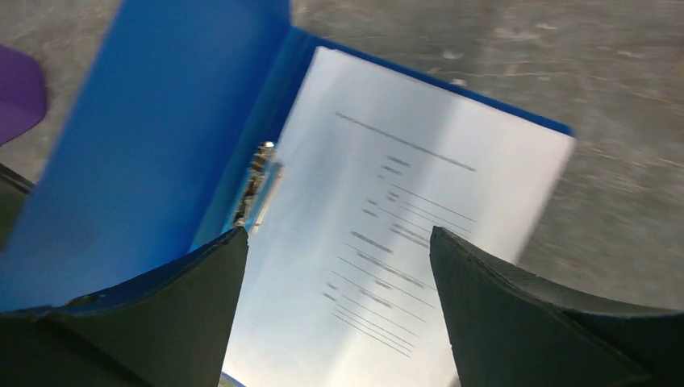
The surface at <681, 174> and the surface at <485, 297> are 9.9 inches apart.
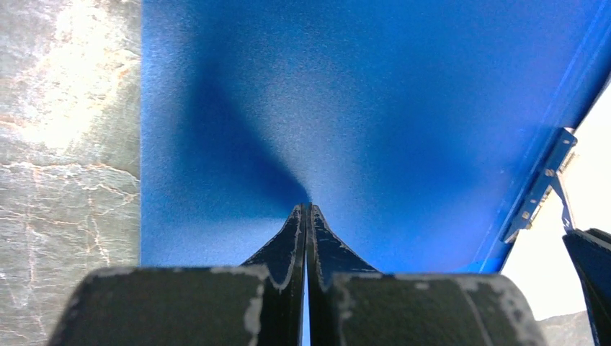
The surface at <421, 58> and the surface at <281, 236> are 4.3 inches apart.
